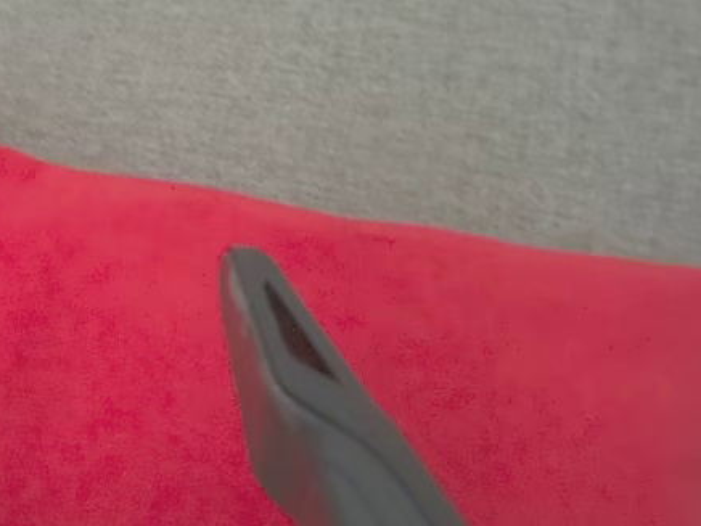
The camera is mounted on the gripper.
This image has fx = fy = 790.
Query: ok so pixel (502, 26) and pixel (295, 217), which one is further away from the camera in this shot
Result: pixel (502, 26)
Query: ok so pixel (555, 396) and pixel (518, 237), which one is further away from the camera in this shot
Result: pixel (518, 237)
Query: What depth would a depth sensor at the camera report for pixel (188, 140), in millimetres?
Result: roughly 190 mm
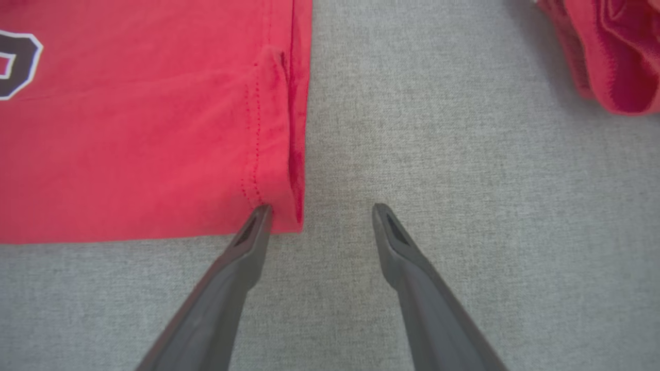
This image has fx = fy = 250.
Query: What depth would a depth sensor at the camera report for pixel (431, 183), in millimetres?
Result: roughly 120 mm
